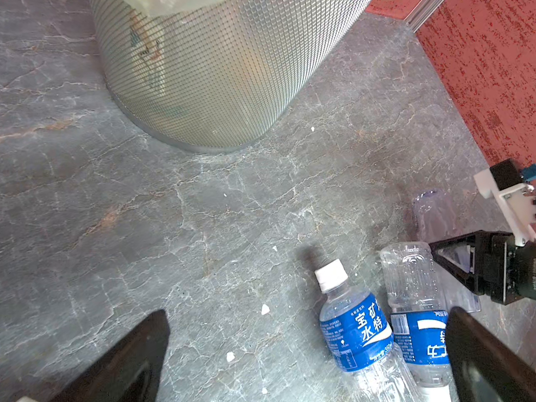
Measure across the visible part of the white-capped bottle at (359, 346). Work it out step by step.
Actual span ≈ 6.0 cm
Edge pixels: (334, 357), (392, 332)
Apparent span = sqrt((392 - 334)^2 + (357 - 332)^2) = 63 px
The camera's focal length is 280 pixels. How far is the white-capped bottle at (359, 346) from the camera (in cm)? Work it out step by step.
Depth = focal length * actual span / apparent span = 280 * 6.0 / 63 = 26.7 cm
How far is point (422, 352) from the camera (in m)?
0.296
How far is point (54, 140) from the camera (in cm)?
26.3
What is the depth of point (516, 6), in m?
0.619
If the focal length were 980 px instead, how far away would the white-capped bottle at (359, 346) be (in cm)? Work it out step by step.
Depth = focal length * actual span / apparent span = 980 * 6.0 / 63 = 93.3 cm
